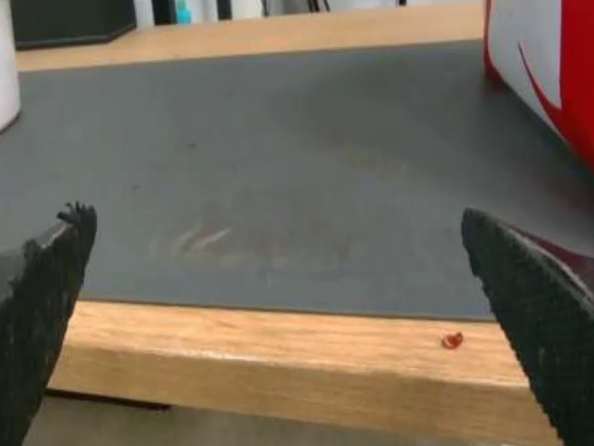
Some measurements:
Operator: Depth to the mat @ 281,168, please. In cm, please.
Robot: Approximately 29.7 cm.
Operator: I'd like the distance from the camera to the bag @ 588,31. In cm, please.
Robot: The depth is 21.8 cm.
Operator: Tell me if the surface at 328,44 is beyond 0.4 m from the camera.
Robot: yep
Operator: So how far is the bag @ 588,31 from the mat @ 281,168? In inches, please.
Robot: My estimate is 6.7 in.
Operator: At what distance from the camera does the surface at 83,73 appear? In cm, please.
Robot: About 53.8 cm.
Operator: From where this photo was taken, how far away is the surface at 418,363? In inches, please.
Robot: The camera is 7.1 in from the surface at 418,363.
